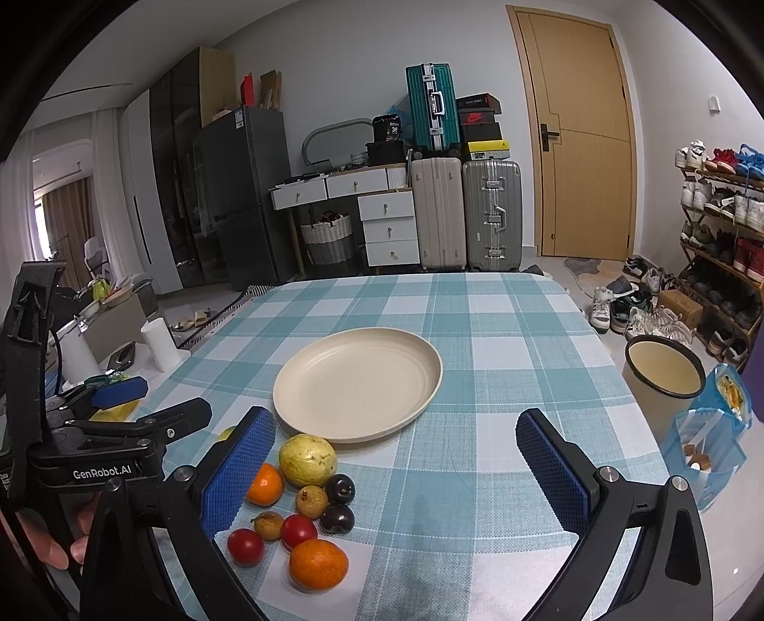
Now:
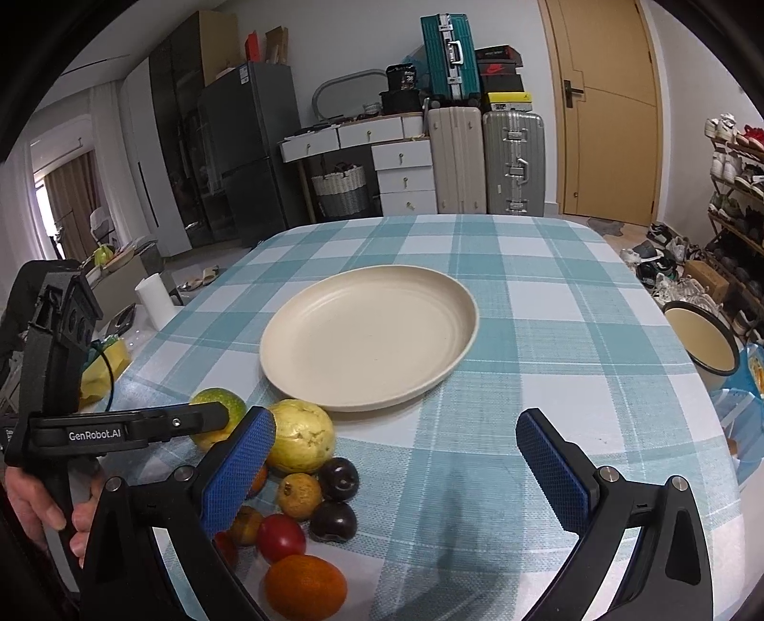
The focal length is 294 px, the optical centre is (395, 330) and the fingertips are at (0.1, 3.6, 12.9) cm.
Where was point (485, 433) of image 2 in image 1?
[446, 456]
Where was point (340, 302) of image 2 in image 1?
[335, 358]
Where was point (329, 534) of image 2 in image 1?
[335, 526]
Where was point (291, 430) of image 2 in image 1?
[307, 454]
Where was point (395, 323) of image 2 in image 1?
[379, 375]
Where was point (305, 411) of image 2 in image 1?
[316, 441]
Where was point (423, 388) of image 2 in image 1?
[399, 425]
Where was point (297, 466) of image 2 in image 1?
[310, 480]
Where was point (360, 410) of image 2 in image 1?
[353, 441]
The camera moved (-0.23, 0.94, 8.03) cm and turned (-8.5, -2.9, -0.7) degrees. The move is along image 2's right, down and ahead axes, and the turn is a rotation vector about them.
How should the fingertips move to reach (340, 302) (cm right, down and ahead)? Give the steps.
Same point in image 1: (335, 358)
Lens distortion: small
Corrected for the turn = (335, 358) rotated by (8.5, 2.9, 0.7) degrees = (350, 314)
Parallax in y = 314 − 302 = 12 px
Pixels from centre = 314 − 330 = -16 px
Depth = (focal length × move down − pixels from centre × move ahead) ÷ parallax = (294 × 0.94 − (-16) × 8.03) ÷ 12 = (276.36 − (-128.48)) ÷ 12 = 404.84 ÷ 12 = 33.7 cm
Right of the camera = (x − centre x) × depth ÷ focal length = (340 − 395) × 33.7 ÷ 294 = -6.3 cm
Down from the camera = (y − centre y) × depth ÷ focal length = (302 − 330) × 33.7 ÷ 294 = -3.2 cm
Offset = (right, down, depth) − fingertips = (-6.3, -3.2, 33.7) − (0.1, 3.6, 12.9) = (-6.4, -6.8, 20.8) cm
Between the fingers? no
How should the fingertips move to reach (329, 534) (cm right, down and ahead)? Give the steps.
Same point in image 1: (335, 526)
Lens distortion: too large to triangulate
Depth ≈ 13.1 cm
Right of the camera ≈ -3.7 cm
Down from the camera ≈ 11.3 cm
Offset = (right, down, depth) − fingertips = (-3.7, 11.3, 13.1) − (0.1, 3.6, 12.9) = (-3.8, 7.7, 0.2) cm
Between the fingers? no
